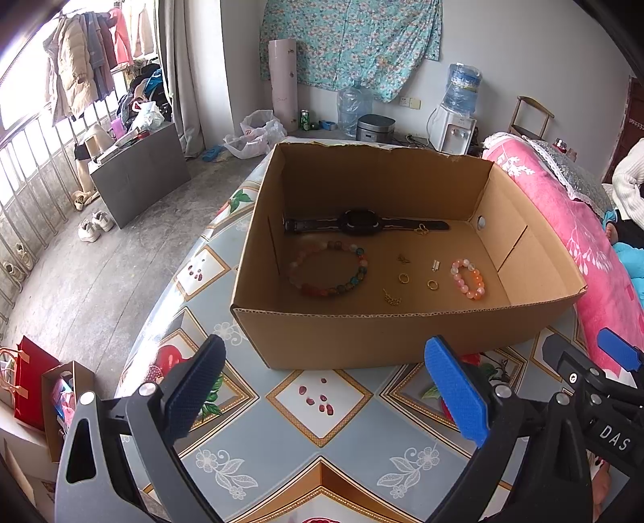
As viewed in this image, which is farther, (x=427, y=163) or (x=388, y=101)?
(x=388, y=101)

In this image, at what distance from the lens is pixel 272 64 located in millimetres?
1296

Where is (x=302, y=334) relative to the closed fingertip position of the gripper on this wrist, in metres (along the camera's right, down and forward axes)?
(-0.011, 0.002, 0.010)

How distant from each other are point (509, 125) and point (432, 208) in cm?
199.4

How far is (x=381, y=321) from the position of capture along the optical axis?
0.415 feet

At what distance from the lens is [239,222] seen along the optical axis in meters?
0.330

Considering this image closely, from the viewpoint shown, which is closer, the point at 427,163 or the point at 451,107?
the point at 427,163

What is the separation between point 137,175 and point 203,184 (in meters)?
0.412

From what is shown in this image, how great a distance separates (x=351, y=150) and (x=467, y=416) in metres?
0.275

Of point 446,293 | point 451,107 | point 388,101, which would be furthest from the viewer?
point 388,101

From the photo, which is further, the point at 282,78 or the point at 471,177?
the point at 282,78

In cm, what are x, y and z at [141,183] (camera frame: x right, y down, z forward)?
(-99.7, -48.4, 103.1)

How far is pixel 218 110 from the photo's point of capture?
51.78 inches

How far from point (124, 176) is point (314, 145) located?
1275mm

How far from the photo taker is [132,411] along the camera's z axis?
0.162 feet

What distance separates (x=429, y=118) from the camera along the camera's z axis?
62.38 inches

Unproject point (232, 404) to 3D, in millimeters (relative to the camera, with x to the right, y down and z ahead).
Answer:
(-80, 119, 186)

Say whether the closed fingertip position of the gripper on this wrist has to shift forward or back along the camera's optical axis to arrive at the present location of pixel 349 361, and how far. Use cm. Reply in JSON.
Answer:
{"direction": "forward", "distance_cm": 5.6}

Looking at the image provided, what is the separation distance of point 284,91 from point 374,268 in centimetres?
180.7

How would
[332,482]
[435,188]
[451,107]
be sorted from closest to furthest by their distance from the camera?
1. [332,482]
2. [435,188]
3. [451,107]

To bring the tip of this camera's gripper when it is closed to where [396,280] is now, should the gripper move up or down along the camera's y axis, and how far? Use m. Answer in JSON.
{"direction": "up", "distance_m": 0.024}

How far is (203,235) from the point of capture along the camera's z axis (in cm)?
32.9

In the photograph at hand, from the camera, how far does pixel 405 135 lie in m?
1.734

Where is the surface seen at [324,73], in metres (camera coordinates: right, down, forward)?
(0.017, -1.524, 1.465)

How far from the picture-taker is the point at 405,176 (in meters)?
0.287

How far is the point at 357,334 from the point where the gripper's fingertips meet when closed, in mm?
24

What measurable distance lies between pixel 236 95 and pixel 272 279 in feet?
5.561
